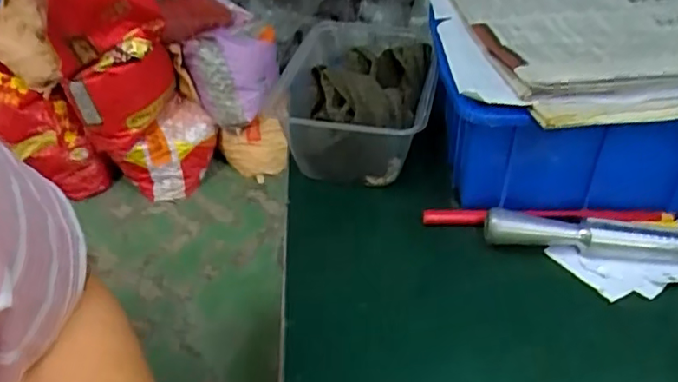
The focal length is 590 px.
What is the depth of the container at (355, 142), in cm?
43.5
